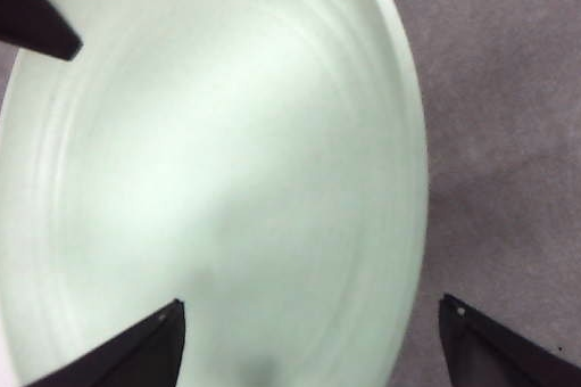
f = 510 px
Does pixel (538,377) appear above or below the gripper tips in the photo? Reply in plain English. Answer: In the photo, pixel (538,377) is below the gripper tips.
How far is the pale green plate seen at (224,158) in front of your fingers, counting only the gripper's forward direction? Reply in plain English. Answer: 2.7 inches.
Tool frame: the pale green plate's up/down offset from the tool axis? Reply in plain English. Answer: A correction of 0.9 inches up.
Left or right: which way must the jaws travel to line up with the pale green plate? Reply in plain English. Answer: Should be left.
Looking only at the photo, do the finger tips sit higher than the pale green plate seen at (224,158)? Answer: No.
